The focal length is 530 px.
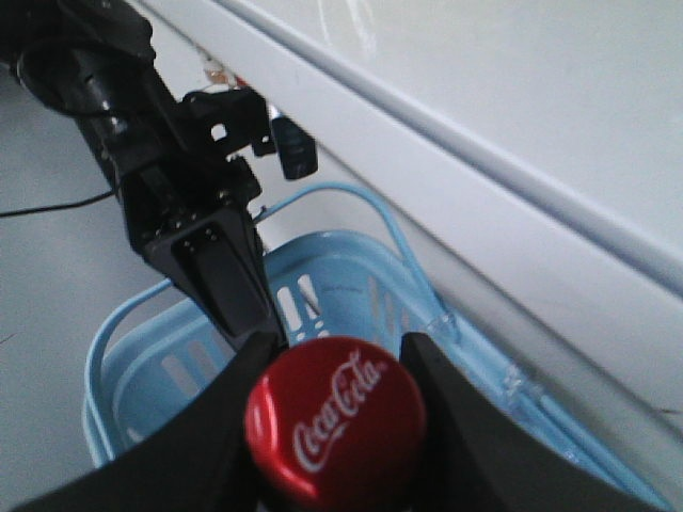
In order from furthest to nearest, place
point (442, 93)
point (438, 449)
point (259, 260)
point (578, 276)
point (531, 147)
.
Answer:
1. point (259, 260)
2. point (442, 93)
3. point (531, 147)
4. point (578, 276)
5. point (438, 449)

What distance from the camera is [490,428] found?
0.079m

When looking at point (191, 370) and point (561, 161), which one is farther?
point (191, 370)

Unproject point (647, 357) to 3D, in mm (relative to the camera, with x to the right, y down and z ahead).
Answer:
(76, 29, 132)

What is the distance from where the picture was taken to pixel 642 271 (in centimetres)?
13.2

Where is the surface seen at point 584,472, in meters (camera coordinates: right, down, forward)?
(0.031, 0.029, 0.067)

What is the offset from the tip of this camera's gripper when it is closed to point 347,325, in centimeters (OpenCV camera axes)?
(0.5, 3.1, 25.7)

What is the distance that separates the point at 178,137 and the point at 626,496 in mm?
255

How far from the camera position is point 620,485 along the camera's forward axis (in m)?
0.220

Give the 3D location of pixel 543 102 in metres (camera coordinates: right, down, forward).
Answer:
(0.069, -0.047, 0.181)

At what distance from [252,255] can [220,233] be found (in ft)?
0.062

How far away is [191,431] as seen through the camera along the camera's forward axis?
3.06 inches

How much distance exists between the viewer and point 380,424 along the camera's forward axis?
0.078m

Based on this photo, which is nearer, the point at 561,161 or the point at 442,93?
the point at 561,161

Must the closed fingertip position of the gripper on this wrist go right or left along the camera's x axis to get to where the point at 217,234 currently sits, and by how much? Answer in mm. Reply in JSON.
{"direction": "left", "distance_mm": 60}

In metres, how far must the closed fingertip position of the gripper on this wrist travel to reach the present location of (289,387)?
0.045

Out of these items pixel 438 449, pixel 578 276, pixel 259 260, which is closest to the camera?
pixel 438 449

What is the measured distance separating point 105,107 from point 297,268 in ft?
0.486

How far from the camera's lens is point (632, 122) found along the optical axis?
16.8 cm

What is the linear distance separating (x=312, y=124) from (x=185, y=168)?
0.078 metres

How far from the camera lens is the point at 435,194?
0.181 m

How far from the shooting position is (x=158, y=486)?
0.063 m

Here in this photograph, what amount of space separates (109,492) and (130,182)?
225 mm

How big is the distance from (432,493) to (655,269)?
9.7cm

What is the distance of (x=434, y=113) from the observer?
184 millimetres

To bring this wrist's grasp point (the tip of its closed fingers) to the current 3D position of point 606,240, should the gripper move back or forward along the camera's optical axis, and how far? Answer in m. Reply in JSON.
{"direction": "forward", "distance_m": 0.019}

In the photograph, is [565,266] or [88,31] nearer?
[565,266]
